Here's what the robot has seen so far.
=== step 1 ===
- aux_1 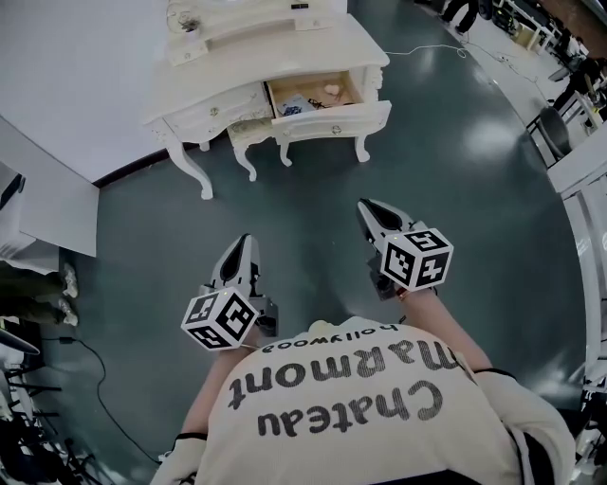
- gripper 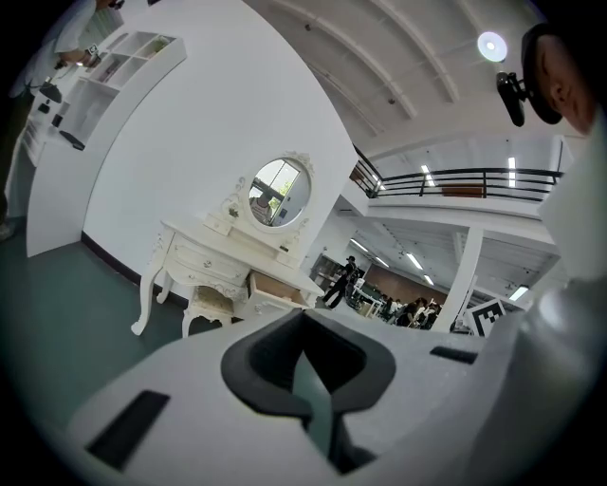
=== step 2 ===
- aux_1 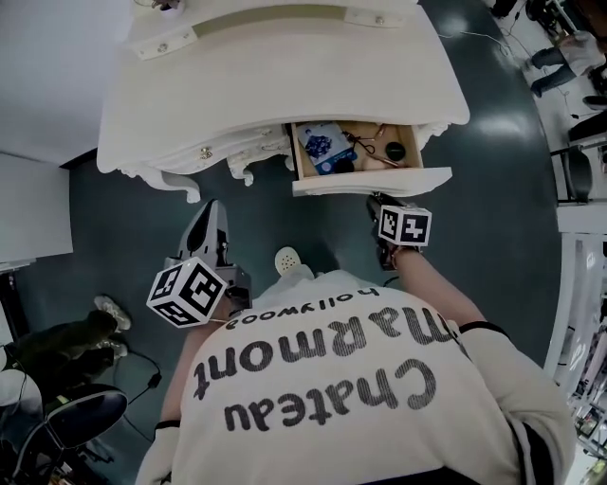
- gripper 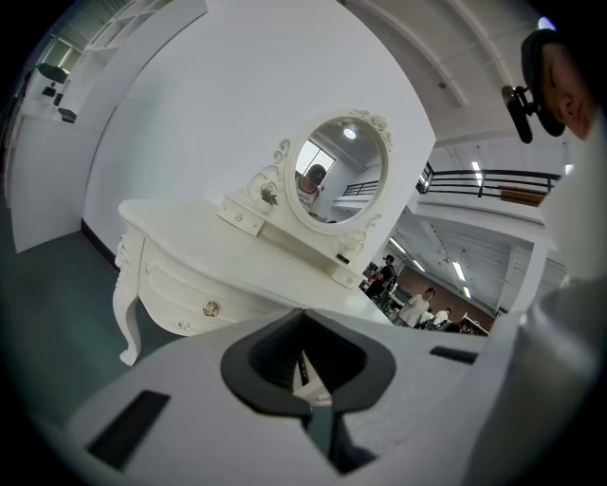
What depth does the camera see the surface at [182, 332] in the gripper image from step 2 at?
It's about 25 centimeters away.

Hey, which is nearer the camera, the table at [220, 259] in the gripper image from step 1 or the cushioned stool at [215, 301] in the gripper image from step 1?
Should be the table.

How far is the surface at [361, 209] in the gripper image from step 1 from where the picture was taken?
Looks like 333 centimeters.

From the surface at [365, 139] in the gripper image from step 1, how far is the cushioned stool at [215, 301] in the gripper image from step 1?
About 664 centimeters.

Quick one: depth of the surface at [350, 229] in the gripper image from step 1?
The camera is 484 centimeters from the surface at [350, 229] in the gripper image from step 1.

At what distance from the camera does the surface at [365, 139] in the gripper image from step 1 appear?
The camera is 473 centimeters from the surface at [365, 139] in the gripper image from step 1.

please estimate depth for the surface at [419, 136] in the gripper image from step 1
Estimated at 294 centimeters.

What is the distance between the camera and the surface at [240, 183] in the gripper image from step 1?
Approximately 92 centimeters.

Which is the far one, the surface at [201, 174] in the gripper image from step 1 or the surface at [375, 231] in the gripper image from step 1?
Farther: the surface at [375, 231] in the gripper image from step 1

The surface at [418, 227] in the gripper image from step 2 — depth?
Looks like 313 centimeters.

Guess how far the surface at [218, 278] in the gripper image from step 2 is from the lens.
Estimated at 23 centimeters.

